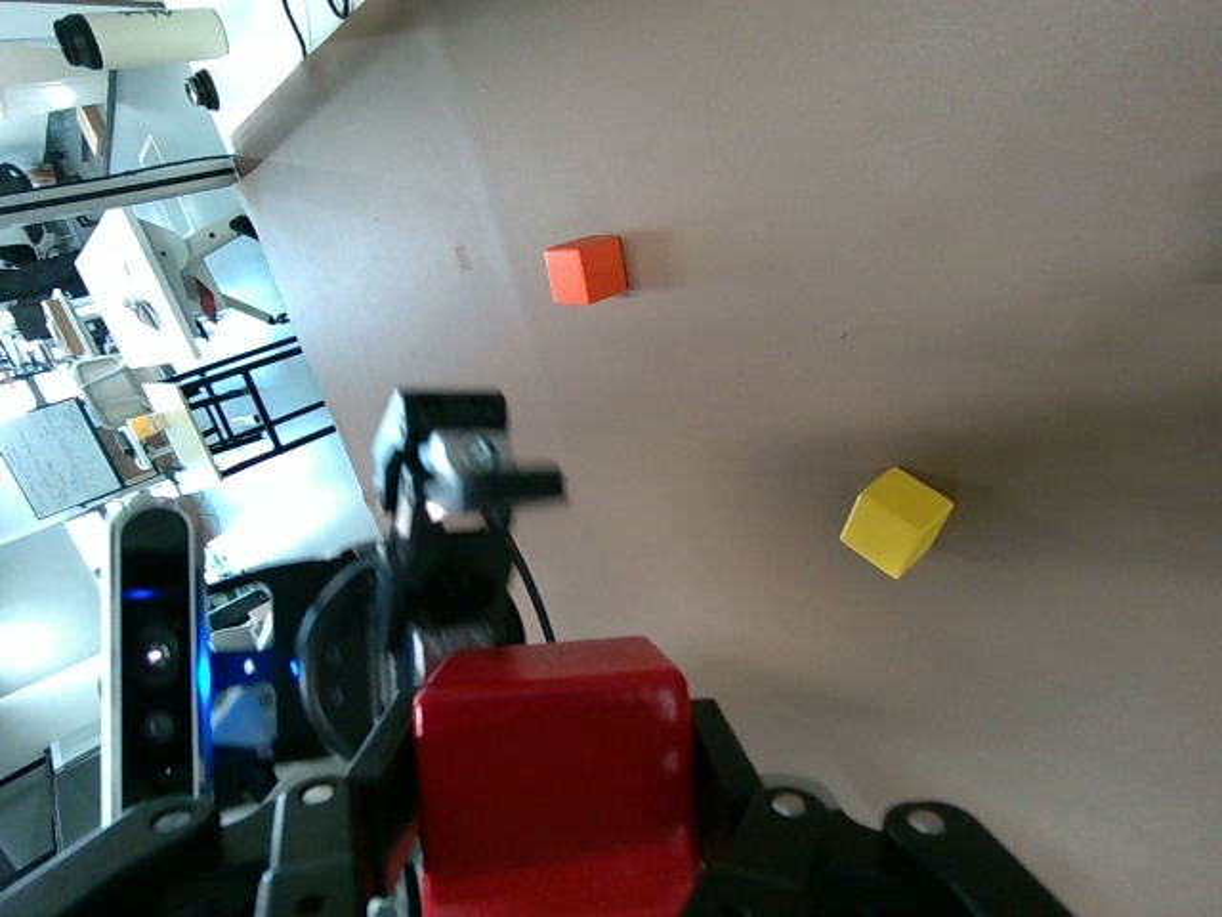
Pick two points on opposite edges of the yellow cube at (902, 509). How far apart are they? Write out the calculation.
Physical size ≈ 6.8 cm
Edges: (868, 560), (921, 481)
Apparent size = √((921 − 868)² + (560 − 481)²) = 95 px
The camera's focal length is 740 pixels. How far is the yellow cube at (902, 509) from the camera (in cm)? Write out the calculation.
Depth = focal length × physical size / apparent size = 740 × 6.8 / 95 = 53.0 cm
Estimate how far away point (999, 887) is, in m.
0.094
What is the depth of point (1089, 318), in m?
0.405
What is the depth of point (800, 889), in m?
0.096
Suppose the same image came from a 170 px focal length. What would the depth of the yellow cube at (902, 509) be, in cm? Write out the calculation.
Depth = focal length × physical size / apparent size = 170 × 6.8 / 95 = 12.2 cm
